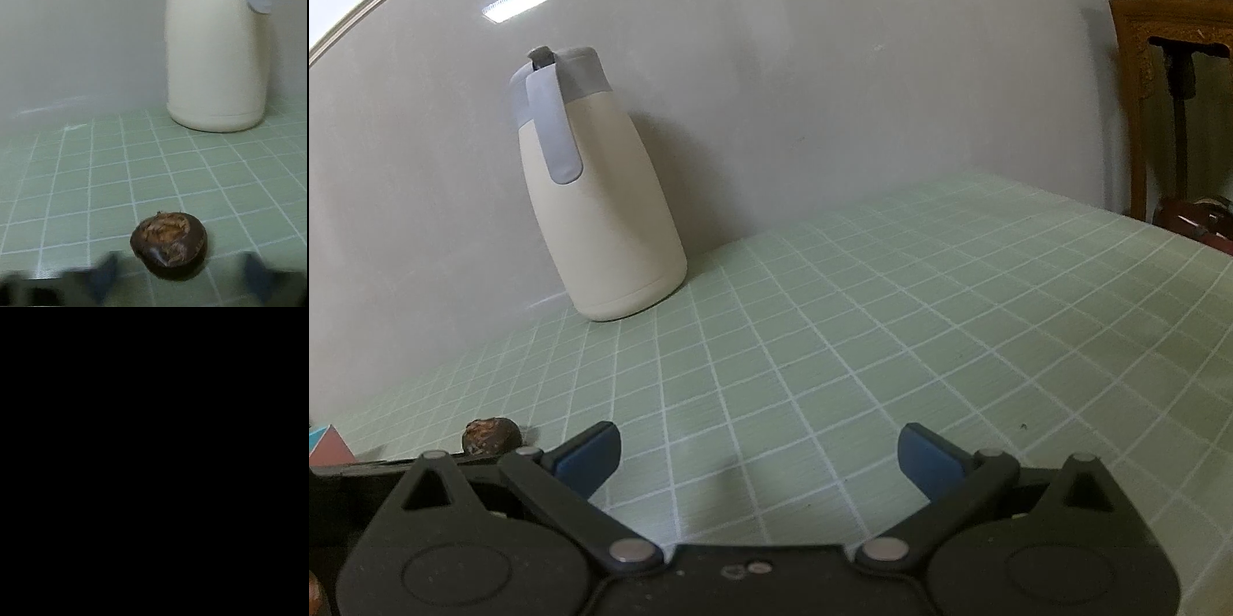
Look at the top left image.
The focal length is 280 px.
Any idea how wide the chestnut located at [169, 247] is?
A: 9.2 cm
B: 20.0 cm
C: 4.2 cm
C
